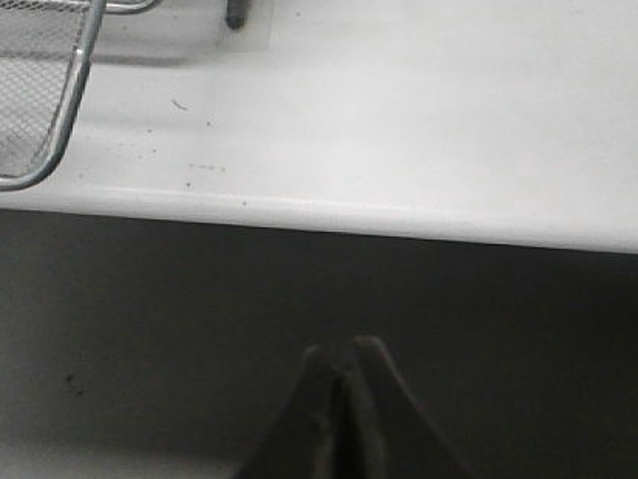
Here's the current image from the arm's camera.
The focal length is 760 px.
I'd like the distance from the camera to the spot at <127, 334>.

114.7cm.

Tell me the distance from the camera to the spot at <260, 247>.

116.5cm.

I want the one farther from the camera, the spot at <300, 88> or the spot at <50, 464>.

The spot at <50, 464>.

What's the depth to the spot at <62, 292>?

118.2cm.

